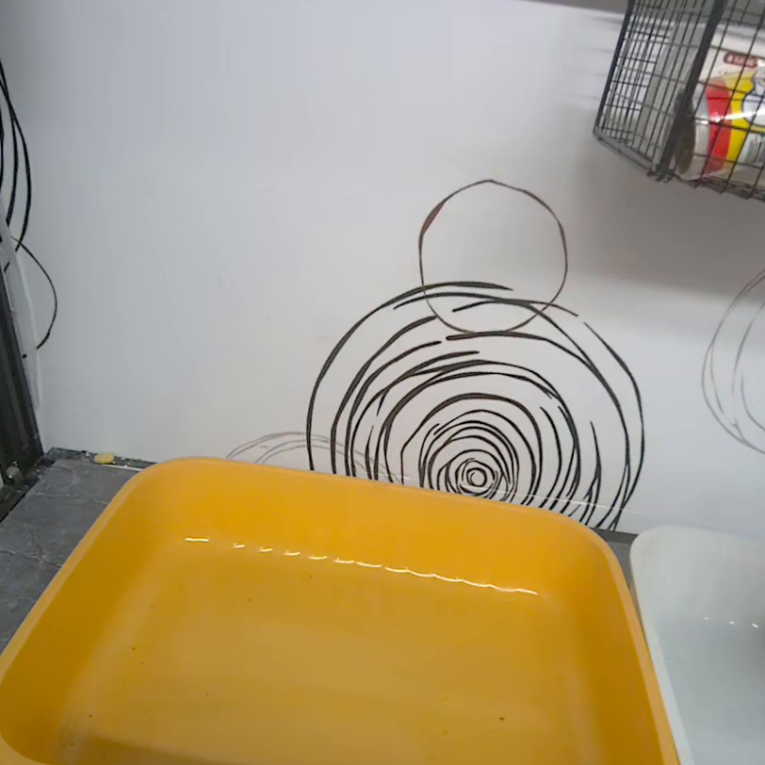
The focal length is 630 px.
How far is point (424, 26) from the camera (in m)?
0.44
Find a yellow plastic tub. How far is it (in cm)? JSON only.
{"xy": [328, 673], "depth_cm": 42.2}
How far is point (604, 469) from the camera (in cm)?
59.8
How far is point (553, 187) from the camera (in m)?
0.48
